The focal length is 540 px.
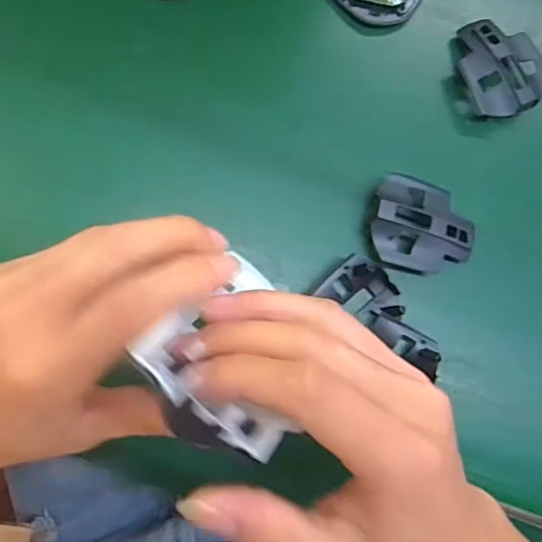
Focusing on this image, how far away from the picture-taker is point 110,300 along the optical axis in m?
0.171

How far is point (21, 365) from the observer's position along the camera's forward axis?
17.1 centimetres

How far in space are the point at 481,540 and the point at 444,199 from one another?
18.7 cm

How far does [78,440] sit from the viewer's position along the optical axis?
0.660 ft

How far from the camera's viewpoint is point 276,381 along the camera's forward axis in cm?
17.4

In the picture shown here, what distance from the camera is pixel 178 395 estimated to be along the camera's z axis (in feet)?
0.524

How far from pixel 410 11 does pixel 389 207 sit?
0.465ft

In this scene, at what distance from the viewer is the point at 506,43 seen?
0.353 meters

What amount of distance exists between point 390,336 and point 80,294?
0.198 metres

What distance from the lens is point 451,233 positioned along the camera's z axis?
1.076 ft

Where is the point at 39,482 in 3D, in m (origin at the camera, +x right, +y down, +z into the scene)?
(-0.202, 0.185, 0.457)

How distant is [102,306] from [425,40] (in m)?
0.298

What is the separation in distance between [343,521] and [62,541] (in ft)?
1.171

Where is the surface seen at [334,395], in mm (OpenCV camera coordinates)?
(19, 39, 173)

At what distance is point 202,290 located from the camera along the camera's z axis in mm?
182

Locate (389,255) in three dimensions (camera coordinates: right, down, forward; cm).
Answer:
(6.7, -0.9, 32.4)

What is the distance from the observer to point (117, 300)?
6.71 inches
